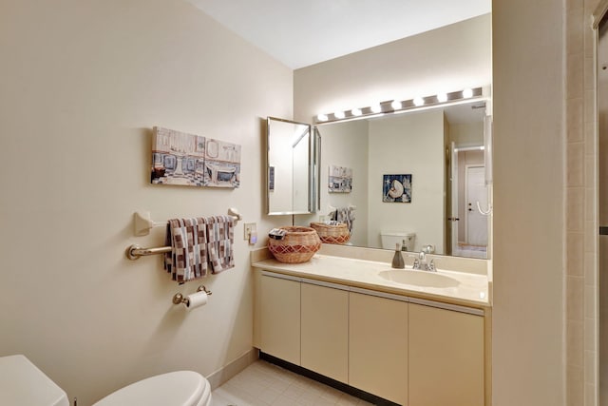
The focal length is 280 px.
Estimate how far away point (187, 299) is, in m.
1.638
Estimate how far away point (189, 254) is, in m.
1.565
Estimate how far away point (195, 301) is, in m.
1.642
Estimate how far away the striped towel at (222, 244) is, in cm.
175.4
